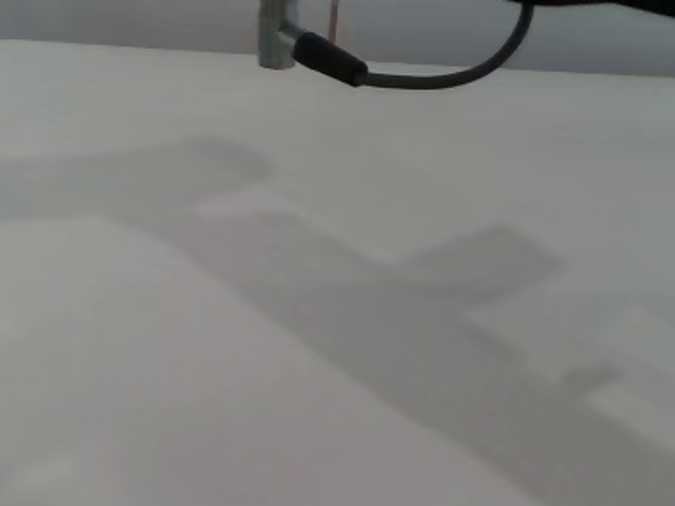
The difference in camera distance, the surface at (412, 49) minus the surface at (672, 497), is 31 cm.
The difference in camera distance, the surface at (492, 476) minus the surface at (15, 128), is -18 cm.
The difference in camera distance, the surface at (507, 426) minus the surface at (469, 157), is -17 cm.
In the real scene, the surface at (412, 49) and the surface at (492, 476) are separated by 37 cm, point to point.
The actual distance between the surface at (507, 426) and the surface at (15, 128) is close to 29 cm.
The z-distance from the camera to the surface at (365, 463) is 35 cm.
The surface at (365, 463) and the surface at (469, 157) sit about 24 cm from each other.
